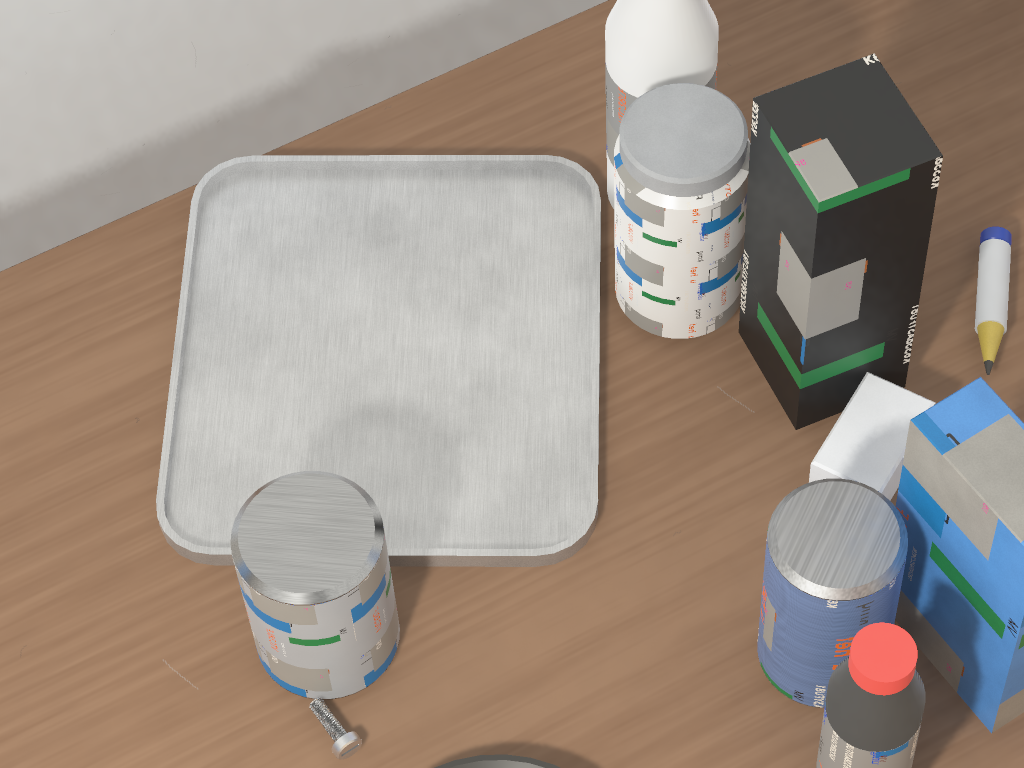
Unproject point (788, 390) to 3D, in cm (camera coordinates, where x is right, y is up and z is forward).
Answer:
(14.7, -0.3, 137.4)

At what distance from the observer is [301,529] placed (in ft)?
4.067

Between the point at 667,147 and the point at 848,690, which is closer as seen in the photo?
the point at 848,690

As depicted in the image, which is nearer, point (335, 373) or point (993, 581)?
point (993, 581)

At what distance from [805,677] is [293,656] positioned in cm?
25.2

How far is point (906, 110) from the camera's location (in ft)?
4.082

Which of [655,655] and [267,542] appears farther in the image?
[655,655]

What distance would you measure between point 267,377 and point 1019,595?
1.473 feet

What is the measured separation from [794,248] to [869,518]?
146 mm

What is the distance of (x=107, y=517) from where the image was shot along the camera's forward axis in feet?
4.512

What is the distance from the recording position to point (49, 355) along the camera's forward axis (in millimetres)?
1434

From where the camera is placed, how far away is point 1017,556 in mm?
1155

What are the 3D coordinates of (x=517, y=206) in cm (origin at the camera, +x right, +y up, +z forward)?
(0.3, 10.1, 147.4)

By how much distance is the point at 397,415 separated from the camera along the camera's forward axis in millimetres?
1400

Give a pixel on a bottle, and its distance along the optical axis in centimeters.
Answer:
[873,703], 116.9 centimeters

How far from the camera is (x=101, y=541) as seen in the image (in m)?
1.367

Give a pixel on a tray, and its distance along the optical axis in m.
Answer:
[392,351], 1.423 m

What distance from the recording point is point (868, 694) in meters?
1.167

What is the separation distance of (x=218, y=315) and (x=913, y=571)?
1.379ft
